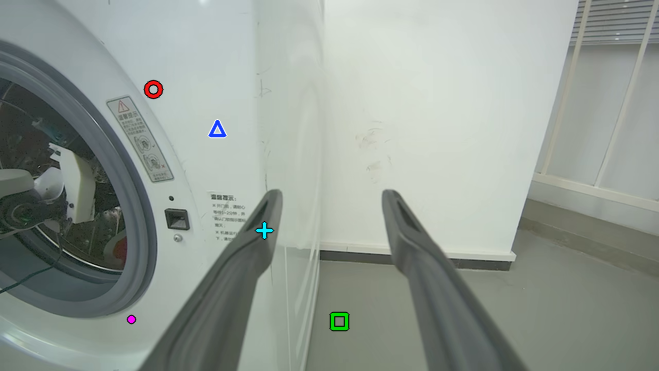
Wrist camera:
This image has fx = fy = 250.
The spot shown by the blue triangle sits 20.3 cm from the camera.
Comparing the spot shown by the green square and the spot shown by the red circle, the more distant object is the spot shown by the green square.
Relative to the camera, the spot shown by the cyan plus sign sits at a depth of 9.0 cm.
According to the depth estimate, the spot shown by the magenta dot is 32.5 cm from the camera.
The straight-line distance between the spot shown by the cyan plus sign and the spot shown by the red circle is 18.0 cm.
